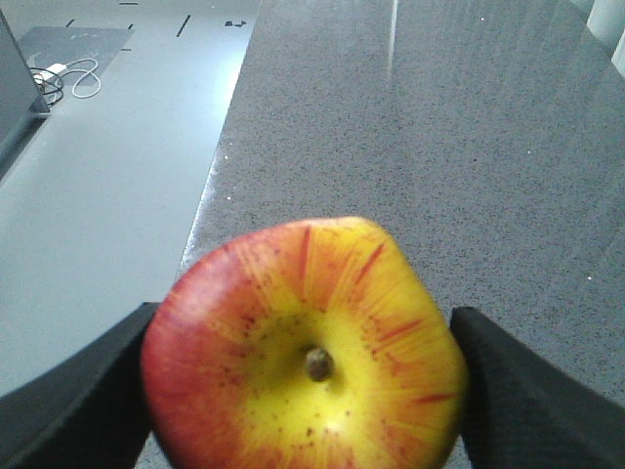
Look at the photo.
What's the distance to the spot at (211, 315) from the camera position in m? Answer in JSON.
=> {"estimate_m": 0.09}
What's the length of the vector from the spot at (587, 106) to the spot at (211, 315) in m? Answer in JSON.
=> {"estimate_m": 0.83}
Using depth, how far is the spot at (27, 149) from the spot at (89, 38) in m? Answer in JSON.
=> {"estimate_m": 1.03}
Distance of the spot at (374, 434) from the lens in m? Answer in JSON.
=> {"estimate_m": 0.09}
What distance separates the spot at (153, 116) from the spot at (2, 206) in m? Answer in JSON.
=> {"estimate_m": 0.74}
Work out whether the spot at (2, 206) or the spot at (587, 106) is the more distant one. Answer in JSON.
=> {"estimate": "spot at (2, 206)"}
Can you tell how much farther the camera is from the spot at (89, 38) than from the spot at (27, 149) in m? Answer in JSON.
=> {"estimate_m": 0.70}
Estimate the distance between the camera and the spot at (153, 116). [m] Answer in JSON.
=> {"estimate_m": 2.26}
